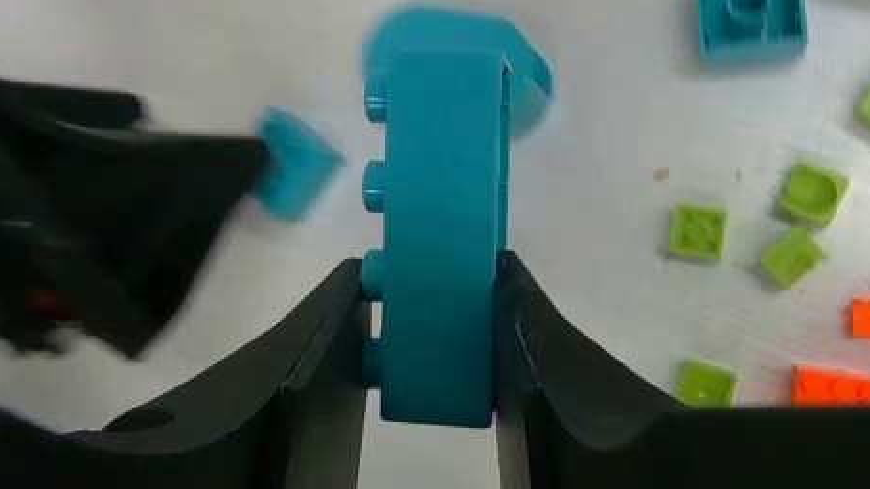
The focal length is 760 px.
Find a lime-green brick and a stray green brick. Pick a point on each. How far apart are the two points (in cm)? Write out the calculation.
Lime-green brick: at (708, 386), depth: about 23.5 cm
Stray green brick: at (792, 257), depth: about 22.7 cm
Difference across the image: about 4.7 cm
Depth difference = 23.5 - 22.7 = 0.8 cm
Distance = sqrt(difference across the image^2 + depth difference^2) = sqrt(4.7^2 + 0.8^2) = 4.8 cm
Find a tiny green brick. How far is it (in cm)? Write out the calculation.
Pixel: (698, 229)
Edge pixels: (672, 229), (725, 236)
Span in pixels = sqrt((725 - 672)^2 + (236 - 229)^2) = 53 px
True span: about 1.6 cm
Depth = focal length * true span / span in pixels = 760 * 1.6 / 53 = 22.9 cm
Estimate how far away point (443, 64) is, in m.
0.13
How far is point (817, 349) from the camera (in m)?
0.23
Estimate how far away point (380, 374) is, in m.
0.13
